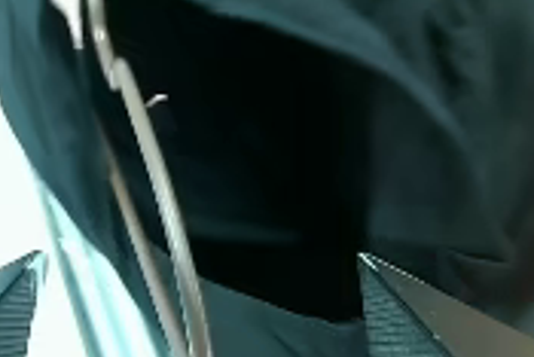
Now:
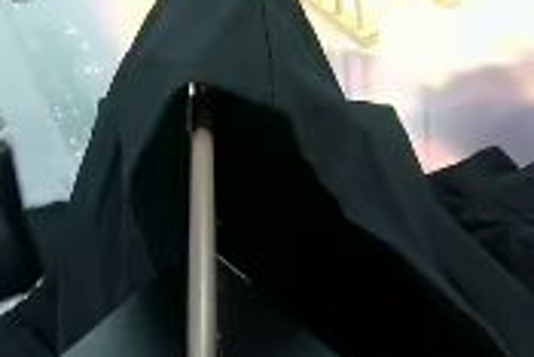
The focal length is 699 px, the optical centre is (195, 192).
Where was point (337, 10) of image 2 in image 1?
out of view
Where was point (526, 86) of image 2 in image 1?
out of view
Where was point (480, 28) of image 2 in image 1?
out of view
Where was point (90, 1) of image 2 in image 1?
out of view
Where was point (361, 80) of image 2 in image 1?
out of view
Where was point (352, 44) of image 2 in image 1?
out of view
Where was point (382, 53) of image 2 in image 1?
out of view
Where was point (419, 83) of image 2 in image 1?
out of view
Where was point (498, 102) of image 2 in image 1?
out of view
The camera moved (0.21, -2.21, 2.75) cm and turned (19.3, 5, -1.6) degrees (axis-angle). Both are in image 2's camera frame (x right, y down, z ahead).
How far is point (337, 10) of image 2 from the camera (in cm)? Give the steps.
Same point in image 1: out of view, so can't triangulate
Depth ~ 79.1 cm
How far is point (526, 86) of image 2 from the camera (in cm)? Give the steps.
Same point in image 1: out of view, so can't triangulate
Depth ~ 62.6 cm
